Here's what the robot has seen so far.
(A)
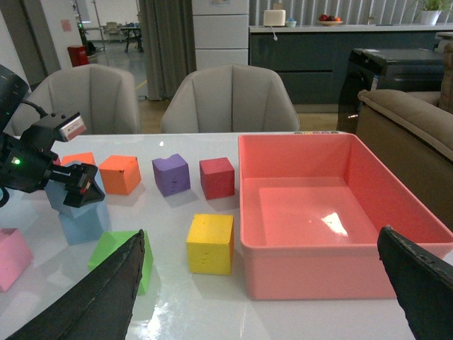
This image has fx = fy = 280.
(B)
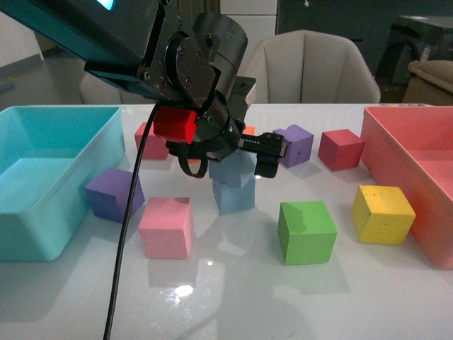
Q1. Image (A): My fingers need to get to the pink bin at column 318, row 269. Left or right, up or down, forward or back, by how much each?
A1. The fingertips need to go 9.9 centimeters to the right, 19.4 centimeters down and 15.4 centimeters forward.

